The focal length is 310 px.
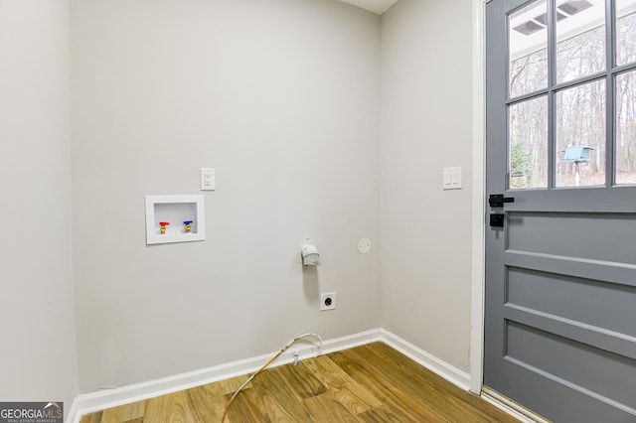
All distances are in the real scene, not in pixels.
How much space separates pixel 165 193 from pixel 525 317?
1.86 m

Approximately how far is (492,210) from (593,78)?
2.13ft

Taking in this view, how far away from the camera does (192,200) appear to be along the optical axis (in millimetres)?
1658

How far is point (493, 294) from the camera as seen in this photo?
1.54 metres

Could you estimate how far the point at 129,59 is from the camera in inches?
59.9

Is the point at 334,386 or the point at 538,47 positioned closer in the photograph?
the point at 538,47

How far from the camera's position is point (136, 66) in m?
1.54

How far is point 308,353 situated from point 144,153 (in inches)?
60.7

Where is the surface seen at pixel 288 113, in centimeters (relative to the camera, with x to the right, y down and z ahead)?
(-18, -61, 191)

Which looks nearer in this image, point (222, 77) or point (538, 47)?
point (538, 47)

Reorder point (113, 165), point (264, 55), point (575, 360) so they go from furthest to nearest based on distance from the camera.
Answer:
point (264, 55) → point (113, 165) → point (575, 360)

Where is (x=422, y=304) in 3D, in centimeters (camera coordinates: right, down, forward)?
(66, 59, 192)

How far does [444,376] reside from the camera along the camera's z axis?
1.75m

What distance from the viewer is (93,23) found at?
4.76 feet

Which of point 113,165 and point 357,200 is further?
point 357,200

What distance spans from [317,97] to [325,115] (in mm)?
124

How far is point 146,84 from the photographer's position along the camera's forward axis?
5.12 ft

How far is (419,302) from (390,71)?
1.58 meters

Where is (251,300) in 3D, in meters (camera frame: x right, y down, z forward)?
(-0.40, 0.53, 1.83)

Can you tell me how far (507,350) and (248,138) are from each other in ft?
5.80

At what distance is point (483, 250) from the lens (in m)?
1.58

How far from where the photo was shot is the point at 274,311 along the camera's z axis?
1.90 meters

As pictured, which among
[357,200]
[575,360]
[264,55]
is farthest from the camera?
[357,200]
